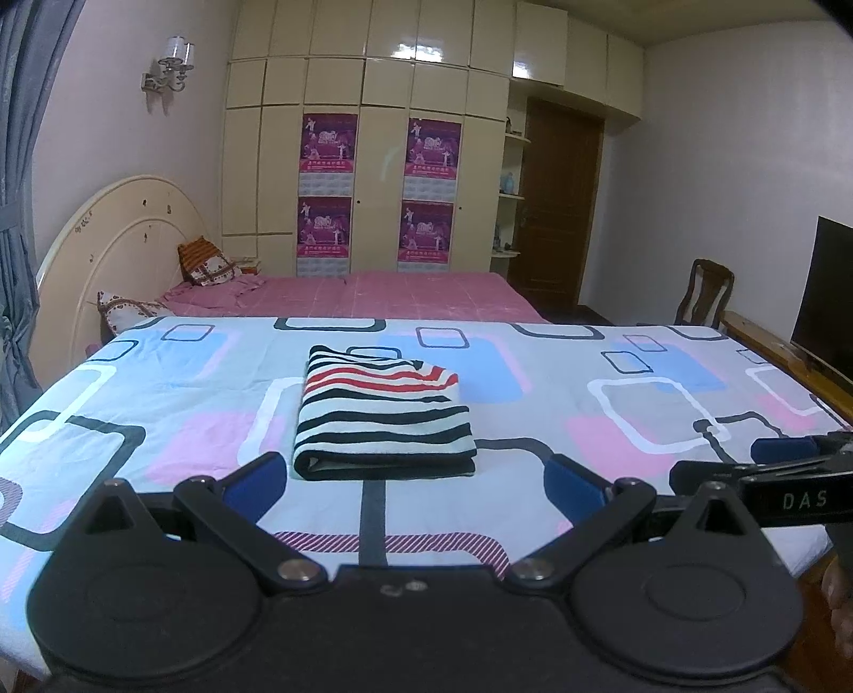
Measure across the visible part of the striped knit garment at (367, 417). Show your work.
Physical size ≈ 20.5 cm
Edge pixels: (299, 411), (470, 427)
Size in pixels = √((470 − 299)² + (427 − 411)²) = 172 px
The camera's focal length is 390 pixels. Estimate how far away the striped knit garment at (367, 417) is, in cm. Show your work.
Depth = focal length × physical size / size in pixels = 390 × 20.5 / 172 = 46.5 cm
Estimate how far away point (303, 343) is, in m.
0.796
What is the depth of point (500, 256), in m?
3.346
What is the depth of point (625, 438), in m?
0.509
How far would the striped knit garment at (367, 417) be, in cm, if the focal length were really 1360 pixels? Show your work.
Depth = focal length × physical size / size in pixels = 1360 × 20.5 / 172 = 162.1 cm
